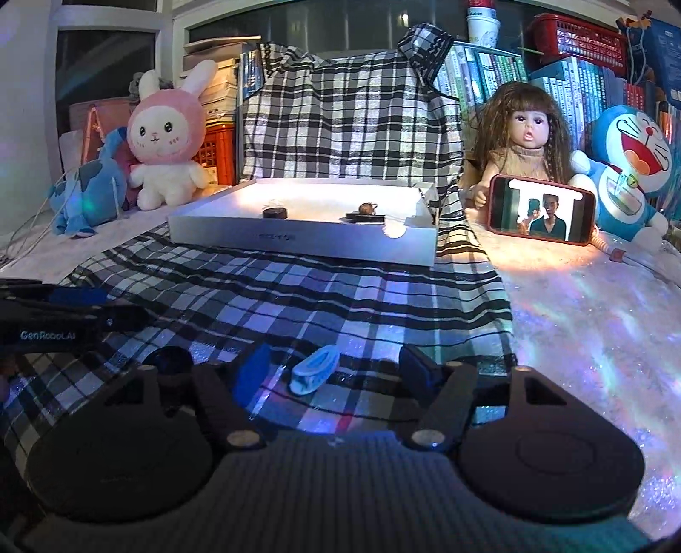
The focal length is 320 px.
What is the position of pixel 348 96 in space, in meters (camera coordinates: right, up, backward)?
(0.020, 0.307, -0.498)

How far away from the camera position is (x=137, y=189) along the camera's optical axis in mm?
556

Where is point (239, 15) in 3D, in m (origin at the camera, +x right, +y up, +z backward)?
(-0.304, 0.803, -0.720)

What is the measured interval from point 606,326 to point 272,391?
0.264 meters

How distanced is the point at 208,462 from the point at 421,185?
18.76 inches

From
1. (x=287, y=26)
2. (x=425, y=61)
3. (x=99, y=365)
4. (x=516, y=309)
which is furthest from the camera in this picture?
(x=287, y=26)

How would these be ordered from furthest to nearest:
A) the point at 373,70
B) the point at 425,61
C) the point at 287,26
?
the point at 287,26 > the point at 373,70 > the point at 425,61

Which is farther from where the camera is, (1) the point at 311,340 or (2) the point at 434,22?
(2) the point at 434,22

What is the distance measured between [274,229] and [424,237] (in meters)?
0.142

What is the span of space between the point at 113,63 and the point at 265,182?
674 millimetres

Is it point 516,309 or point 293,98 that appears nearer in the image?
point 516,309

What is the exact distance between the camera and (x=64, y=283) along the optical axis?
0.254 meters

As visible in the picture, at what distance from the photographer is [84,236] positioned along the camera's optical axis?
40.0 cm

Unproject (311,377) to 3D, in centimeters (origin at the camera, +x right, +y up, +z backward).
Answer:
(-1.3, -5.7, -16.2)

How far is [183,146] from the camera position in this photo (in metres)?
0.510

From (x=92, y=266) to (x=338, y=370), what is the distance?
30.2 centimetres

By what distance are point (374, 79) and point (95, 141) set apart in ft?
1.976

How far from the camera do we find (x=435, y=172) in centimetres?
46.9

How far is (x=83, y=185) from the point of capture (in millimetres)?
416

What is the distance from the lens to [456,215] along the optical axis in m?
0.426

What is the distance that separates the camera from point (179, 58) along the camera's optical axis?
76.4 cm

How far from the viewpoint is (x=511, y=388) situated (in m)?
0.070

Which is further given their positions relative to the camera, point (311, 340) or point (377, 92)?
point (377, 92)
